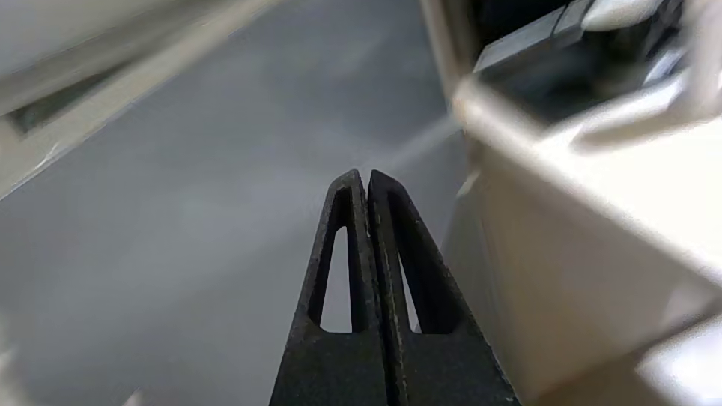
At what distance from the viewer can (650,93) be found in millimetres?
715

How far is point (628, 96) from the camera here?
73.3 cm

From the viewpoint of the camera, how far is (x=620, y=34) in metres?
0.725

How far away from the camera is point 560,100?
30.62 inches

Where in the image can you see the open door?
(180, 215)

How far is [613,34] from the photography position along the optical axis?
0.734 m
